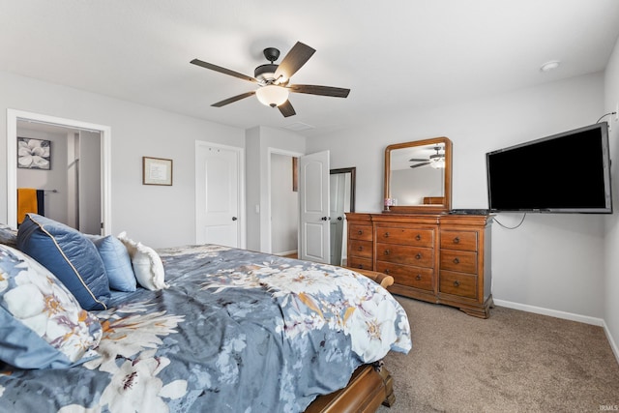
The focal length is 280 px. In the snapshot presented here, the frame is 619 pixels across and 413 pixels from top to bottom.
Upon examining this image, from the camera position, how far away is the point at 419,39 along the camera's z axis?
2170mm

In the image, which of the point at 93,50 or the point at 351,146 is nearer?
the point at 93,50

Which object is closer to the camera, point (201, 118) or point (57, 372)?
point (57, 372)

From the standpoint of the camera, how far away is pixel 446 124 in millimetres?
3576

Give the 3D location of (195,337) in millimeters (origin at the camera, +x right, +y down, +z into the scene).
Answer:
(-370, 425, 917)

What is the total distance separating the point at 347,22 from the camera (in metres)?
1.98

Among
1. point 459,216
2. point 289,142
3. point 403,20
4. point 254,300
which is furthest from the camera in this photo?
point 289,142

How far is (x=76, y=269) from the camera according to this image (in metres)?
1.09

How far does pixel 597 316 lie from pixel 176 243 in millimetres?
4803

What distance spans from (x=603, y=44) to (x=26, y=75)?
5.17m

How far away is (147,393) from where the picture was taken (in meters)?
0.71

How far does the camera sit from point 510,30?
2.05 meters

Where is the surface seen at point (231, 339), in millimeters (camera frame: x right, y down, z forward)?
(-256, 438, 926)

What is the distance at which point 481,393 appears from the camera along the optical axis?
1.70 meters

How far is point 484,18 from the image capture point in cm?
194

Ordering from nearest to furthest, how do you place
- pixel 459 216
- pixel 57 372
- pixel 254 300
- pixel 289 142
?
pixel 57 372 → pixel 254 300 → pixel 459 216 → pixel 289 142

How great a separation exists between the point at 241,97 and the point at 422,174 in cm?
248

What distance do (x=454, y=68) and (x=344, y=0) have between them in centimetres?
141

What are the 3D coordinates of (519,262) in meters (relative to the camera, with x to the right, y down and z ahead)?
(2.30, 0.61, 3.08)

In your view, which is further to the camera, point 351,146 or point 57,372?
point 351,146

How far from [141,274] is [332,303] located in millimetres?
967

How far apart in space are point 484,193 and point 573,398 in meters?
2.13

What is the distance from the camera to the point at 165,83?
2.97 m
